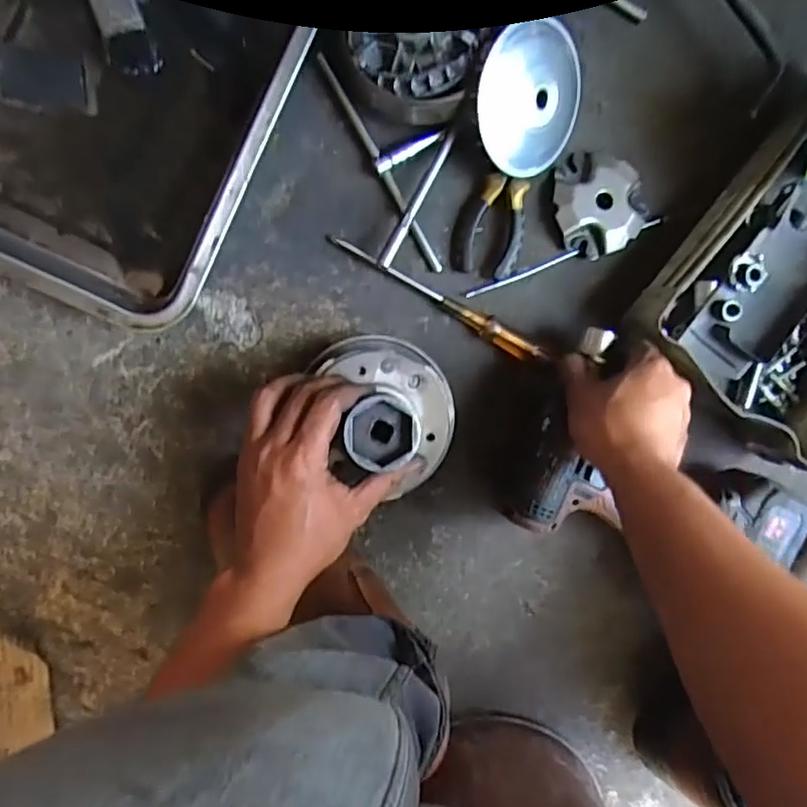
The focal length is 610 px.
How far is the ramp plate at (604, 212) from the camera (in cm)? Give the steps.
Edges: (594, 152), (594, 260)
Physical size across the view ≈ 9.5 cm
Size in the image = 260 - 152 = 108 px
Distance = focal length · physical size / size in the image = 610 · 9.5 / 108 = 53.7 cm
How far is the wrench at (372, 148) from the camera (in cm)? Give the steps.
Edges: (317, 53), (440, 272)
Physical size across the view ≈ 21.3 cm
Size in the image = √((440 - 317)² + (272 - 53)²) = 251 px
Distance = focal length · physical size / size in the image = 610 · 21.3 / 251 = 51.8 cm
